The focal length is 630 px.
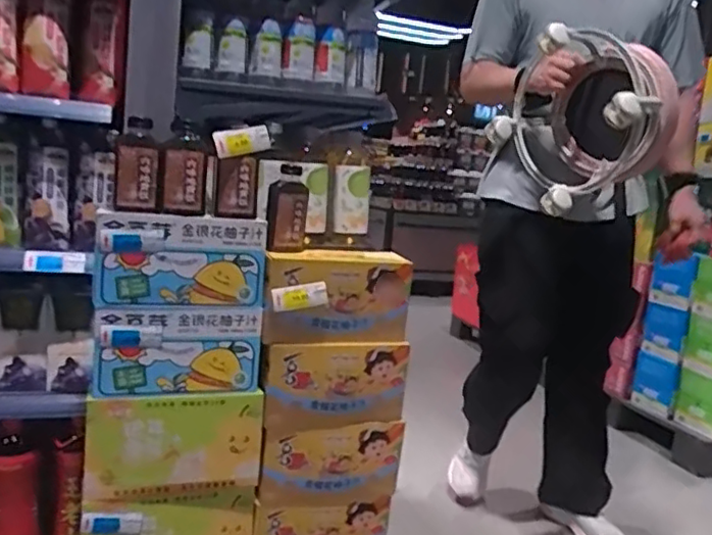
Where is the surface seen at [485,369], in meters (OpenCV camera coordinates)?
(0.367, 0.289, 1.795)

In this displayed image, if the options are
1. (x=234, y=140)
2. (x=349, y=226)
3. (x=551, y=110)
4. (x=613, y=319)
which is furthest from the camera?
(x=613, y=319)

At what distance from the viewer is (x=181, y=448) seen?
113.6 cm

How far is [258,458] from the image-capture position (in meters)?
1.200

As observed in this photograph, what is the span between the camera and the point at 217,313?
1.130 meters

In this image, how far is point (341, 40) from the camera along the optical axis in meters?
1.222

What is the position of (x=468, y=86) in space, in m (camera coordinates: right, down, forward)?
(0.291, -0.468, 1.630)

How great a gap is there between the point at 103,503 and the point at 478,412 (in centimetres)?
111.2

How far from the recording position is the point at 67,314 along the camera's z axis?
126.9 centimetres

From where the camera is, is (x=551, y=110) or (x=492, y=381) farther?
(x=492, y=381)

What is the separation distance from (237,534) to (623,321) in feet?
3.567

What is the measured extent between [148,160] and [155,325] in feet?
0.936

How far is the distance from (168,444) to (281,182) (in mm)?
513

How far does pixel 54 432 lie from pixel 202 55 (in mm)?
832

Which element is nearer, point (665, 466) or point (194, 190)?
point (194, 190)

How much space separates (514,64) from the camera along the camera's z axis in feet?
5.354

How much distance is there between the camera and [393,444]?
1.272 metres

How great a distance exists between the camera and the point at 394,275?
3.947 feet

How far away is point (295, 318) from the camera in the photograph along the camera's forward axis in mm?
1144

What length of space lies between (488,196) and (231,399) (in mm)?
853

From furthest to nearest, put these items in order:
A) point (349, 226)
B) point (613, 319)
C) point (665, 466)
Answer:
point (665, 466) → point (613, 319) → point (349, 226)

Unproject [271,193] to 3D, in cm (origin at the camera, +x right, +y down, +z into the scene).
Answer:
(-15.4, -13.5, 115.4)
